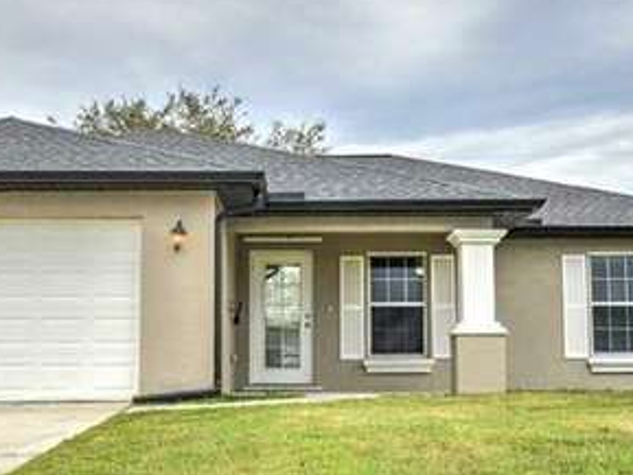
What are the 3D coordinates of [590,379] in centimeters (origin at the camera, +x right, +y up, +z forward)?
(397, -208, 1317)

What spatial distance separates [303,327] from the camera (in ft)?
43.3

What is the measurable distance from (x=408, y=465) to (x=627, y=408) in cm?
367

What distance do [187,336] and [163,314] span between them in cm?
37

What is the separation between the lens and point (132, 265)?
10.4 metres

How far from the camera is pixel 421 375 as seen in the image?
42.9ft

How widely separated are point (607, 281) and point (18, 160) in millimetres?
8514

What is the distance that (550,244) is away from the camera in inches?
532

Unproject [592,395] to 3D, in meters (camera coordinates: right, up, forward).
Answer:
(3.05, -1.75, 10.01)

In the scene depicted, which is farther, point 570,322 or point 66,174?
point 570,322

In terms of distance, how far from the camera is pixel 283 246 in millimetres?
13166

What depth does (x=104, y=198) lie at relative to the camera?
34.2 ft

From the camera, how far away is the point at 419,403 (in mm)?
8881

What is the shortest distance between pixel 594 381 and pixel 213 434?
26.5ft

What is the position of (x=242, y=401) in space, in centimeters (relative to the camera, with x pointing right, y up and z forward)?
(-83, -182, 995)

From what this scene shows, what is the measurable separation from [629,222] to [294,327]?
5.16 metres

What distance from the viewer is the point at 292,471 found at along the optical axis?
5.07 m

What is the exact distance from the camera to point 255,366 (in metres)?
13.1

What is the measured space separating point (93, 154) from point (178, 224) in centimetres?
169
